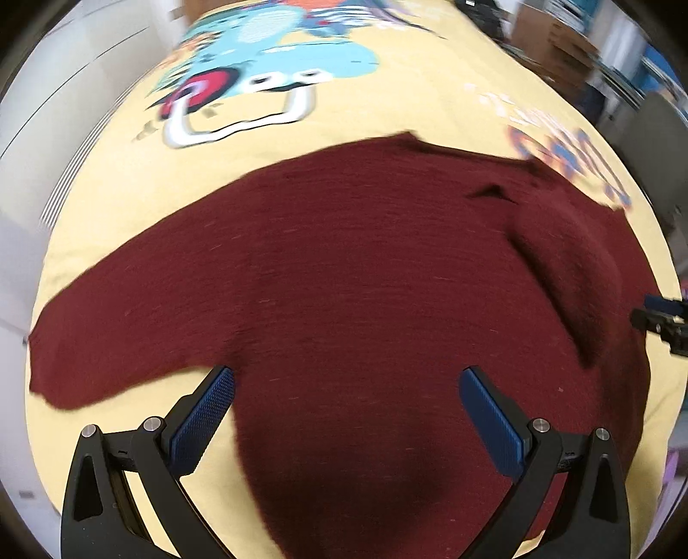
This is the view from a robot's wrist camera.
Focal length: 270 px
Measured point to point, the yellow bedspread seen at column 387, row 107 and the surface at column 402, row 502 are 43 centimetres apart.
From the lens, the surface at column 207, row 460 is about 16 centimetres away.
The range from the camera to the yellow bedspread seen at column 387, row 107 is 30 centimetres.
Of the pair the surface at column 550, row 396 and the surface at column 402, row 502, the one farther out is the surface at column 550, row 396.
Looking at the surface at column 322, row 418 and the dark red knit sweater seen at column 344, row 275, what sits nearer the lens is the surface at column 322, row 418.
